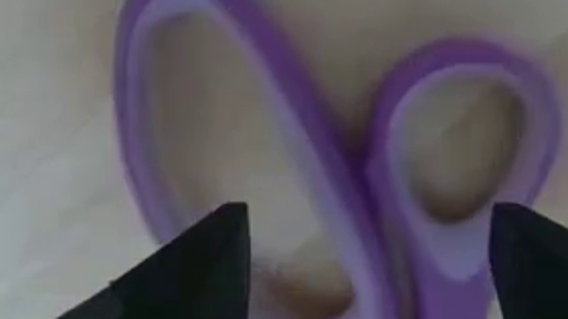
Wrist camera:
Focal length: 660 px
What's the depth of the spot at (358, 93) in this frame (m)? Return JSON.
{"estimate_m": 0.117}
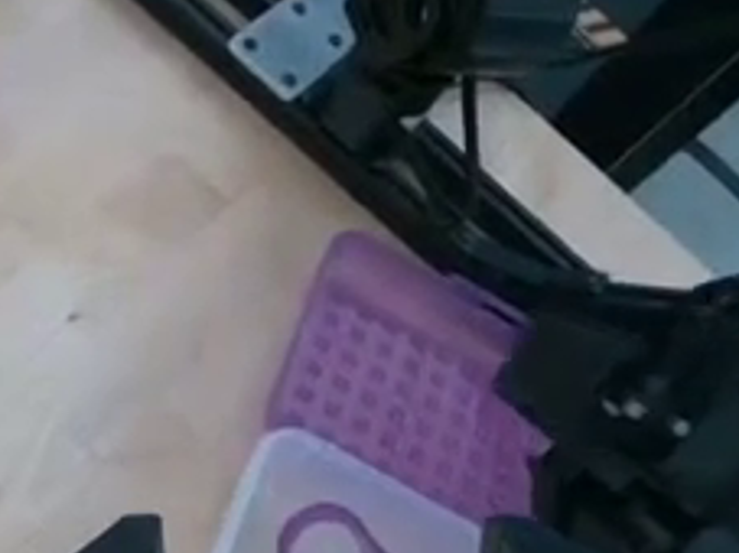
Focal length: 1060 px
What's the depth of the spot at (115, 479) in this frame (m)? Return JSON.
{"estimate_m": 0.461}
